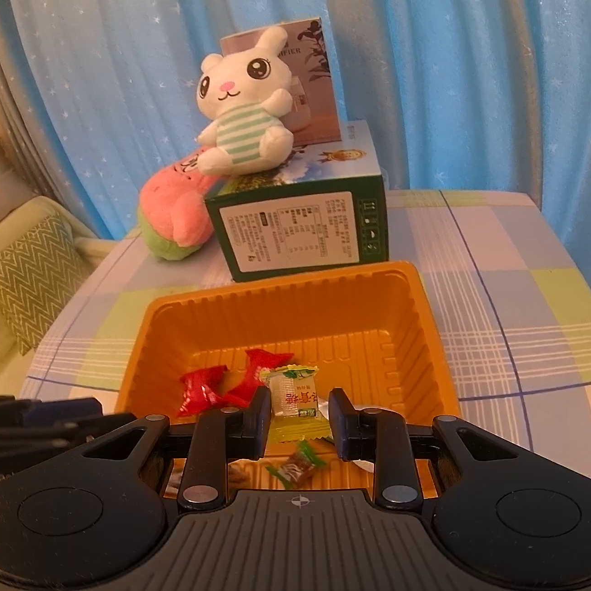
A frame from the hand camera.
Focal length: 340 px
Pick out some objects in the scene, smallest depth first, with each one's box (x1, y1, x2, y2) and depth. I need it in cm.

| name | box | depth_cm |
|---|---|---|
| red candy | [177, 365, 228, 416] | 28.9 |
| red candy | [223, 349, 294, 408] | 30.2 |
| white bunny plush toy | [197, 26, 293, 175] | 31.4 |
| orange plastic tray | [117, 262, 459, 491] | 33.8 |
| green cardboard box | [205, 121, 389, 281] | 35.6 |
| humidifier box | [220, 17, 341, 146] | 40.6 |
| pink plush toy | [137, 147, 220, 260] | 44.2 |

